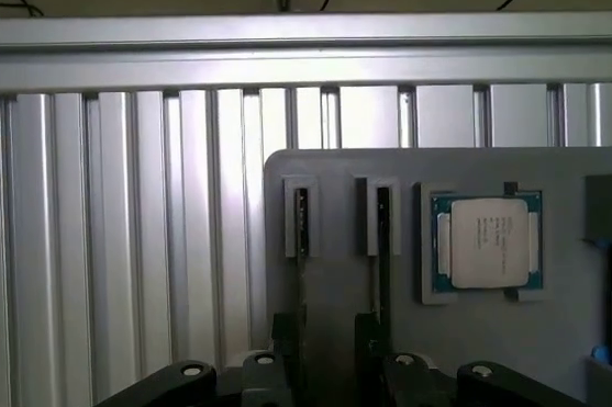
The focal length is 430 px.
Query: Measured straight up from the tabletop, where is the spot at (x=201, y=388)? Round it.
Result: Its height is 12 cm.
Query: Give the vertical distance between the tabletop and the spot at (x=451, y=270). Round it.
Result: Its height is 2 cm.
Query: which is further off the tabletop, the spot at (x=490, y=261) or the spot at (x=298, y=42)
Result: The spot at (x=490, y=261) is higher.
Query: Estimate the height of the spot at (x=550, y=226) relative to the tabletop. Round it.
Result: It's 2 cm up.
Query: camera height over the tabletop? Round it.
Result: It's 22 cm up.
